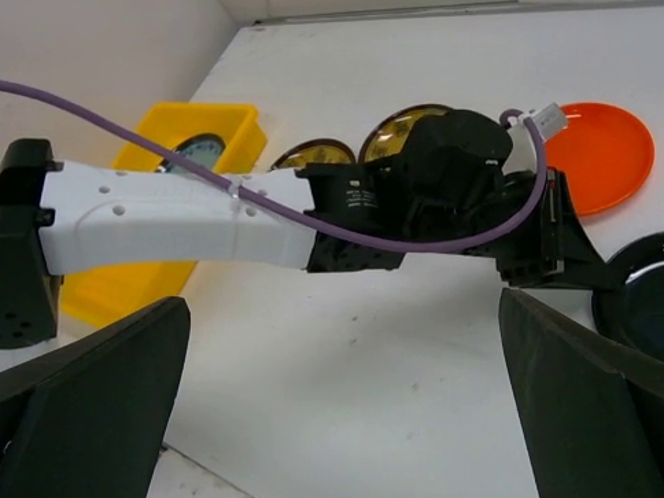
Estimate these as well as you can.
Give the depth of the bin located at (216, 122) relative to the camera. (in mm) 855 mm
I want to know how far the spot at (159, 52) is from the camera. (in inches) 39.0 in
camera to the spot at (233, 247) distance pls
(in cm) 37.3 cm
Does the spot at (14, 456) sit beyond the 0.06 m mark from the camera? yes
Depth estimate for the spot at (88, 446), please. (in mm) 98 mm
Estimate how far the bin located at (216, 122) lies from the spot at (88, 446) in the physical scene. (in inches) 31.6 in
